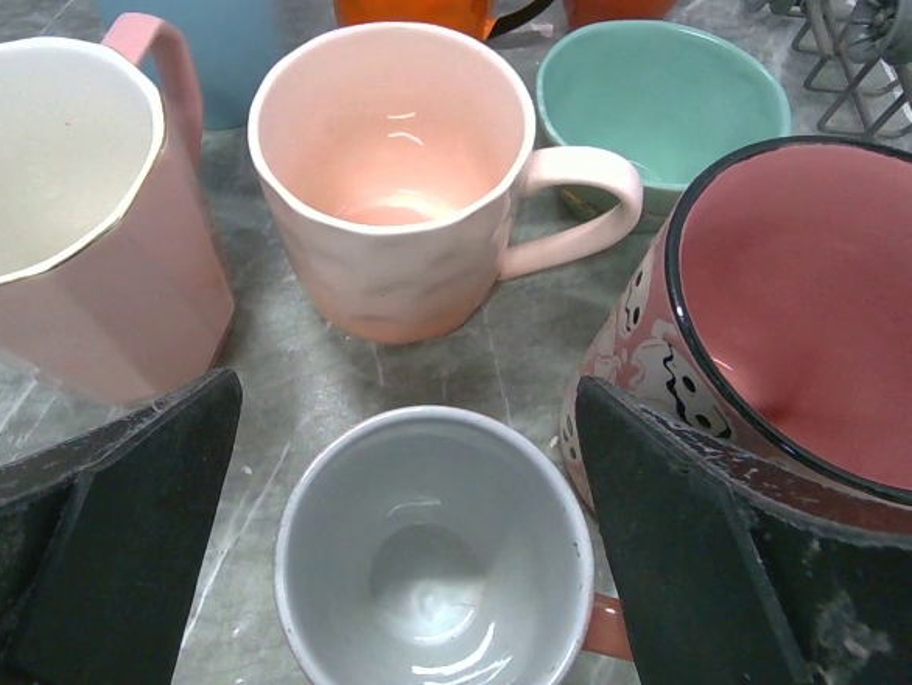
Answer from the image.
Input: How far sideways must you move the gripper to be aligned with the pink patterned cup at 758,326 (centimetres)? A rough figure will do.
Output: Probably 12 cm right.
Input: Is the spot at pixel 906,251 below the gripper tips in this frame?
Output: No.
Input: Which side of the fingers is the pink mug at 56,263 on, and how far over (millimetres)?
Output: About 81 mm left.
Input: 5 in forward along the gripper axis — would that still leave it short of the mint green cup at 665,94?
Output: yes
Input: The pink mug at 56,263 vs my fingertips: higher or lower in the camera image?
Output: In the camera image, the pink mug at 56,263 appears higher than the fingertips.
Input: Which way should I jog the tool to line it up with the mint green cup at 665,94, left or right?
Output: For the mint green cup at 665,94, it's right.
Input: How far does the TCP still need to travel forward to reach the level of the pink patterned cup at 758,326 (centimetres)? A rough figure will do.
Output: Approximately 5 cm.
